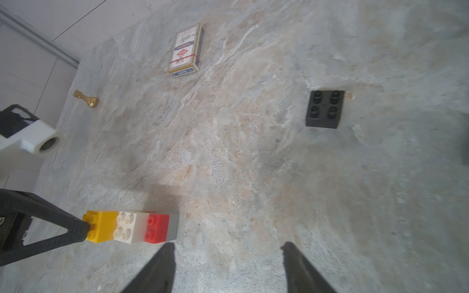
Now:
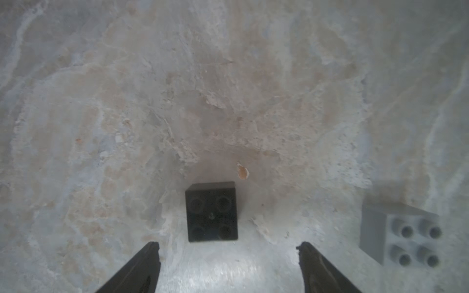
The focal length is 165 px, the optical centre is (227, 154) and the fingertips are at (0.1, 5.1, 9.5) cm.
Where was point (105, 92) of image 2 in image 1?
[275, 55]
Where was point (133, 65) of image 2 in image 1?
[293, 43]
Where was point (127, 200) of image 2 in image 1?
[268, 106]
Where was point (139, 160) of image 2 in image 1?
[282, 86]
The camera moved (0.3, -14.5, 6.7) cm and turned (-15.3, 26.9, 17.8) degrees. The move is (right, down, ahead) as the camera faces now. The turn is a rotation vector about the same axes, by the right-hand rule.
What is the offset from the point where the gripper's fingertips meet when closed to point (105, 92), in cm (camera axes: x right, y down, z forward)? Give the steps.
Match in image 1: (275, 55)
Lens distortion: small, but non-square pixels can throw off triangulation
Depth by eye ≈ 11.9 cm
Right of the camera ≈ -8.8 cm
Down from the camera ≈ -4.2 cm
Offset = (right, down, depth) - fingertips = (-8.8, -4.2, 11.9) - (0.1, 5.1, 9.5) = (-8.9, -9.3, 2.4) cm
If I closed now, would that point be between the fingertips? no
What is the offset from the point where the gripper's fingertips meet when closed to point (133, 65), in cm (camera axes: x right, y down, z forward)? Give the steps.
Match in image 1: (293, 43)
Lens distortion: small, but non-square pixels can throw off triangulation
Depth by eye ≈ 11.8 cm
Right of the camera ≈ -6.7 cm
Down from the camera ≈ -6.0 cm
Offset = (right, down, depth) - fingertips = (-6.7, -6.0, 11.8) - (0.1, 5.1, 9.5) = (-6.8, -11.1, 2.3) cm
If I closed now, would that point be between the fingertips? no
